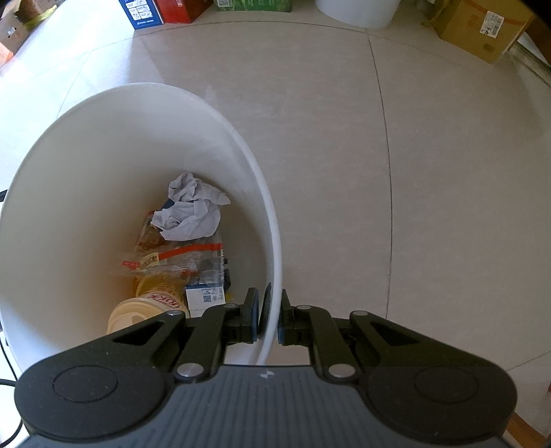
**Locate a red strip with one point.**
[197, 248]

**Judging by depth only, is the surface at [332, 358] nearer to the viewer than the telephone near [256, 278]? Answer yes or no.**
not in this picture

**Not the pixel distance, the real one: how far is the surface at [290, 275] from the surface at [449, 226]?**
30.1cm

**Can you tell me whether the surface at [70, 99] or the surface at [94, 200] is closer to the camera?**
the surface at [94, 200]

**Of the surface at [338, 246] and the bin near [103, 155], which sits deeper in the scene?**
the surface at [338, 246]

